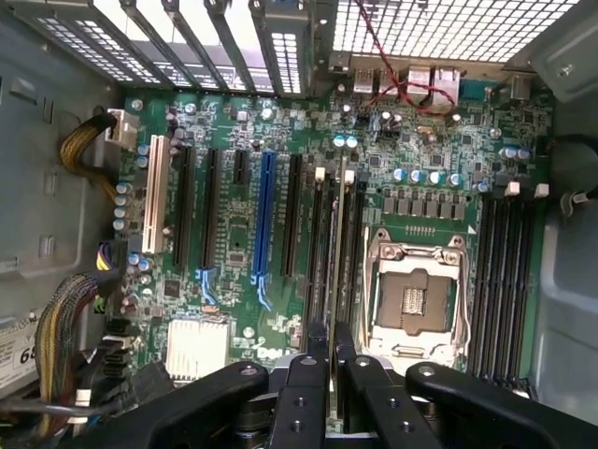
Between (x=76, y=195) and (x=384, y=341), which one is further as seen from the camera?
(x=384, y=341)

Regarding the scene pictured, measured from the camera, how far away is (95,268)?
269 mm

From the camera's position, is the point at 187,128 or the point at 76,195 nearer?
the point at 76,195

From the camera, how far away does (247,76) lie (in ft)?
0.798

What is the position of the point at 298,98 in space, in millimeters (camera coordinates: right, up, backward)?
(0, 97, -274)

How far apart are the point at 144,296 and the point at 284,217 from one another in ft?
0.405

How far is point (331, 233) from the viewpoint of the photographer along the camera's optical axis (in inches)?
10.71

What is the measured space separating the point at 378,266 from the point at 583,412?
0.149 m

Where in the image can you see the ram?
(334, 235)

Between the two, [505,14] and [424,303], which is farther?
[424,303]

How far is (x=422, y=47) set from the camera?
0.220m

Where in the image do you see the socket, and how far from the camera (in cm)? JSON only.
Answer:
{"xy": [411, 299], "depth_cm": 27.2}

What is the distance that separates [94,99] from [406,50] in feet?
0.700

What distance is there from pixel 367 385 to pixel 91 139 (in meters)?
0.204

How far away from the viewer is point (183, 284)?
280mm

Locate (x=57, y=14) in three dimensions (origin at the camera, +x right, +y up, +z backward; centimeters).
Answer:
(-11.8, 10.5, -17.8)

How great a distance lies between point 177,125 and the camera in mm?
278

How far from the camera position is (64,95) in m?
0.225

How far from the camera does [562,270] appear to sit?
25.2 cm
